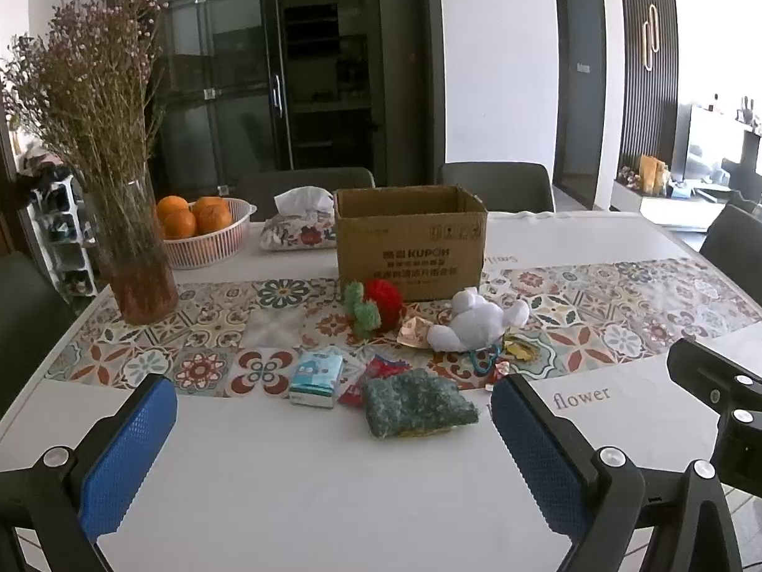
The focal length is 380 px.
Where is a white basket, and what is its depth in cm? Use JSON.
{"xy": [213, 250], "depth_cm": 77.6}
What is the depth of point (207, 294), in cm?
68.7
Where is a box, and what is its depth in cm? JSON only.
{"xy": [410, 240], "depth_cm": 55.9}
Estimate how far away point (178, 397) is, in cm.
45.8
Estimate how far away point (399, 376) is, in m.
0.433
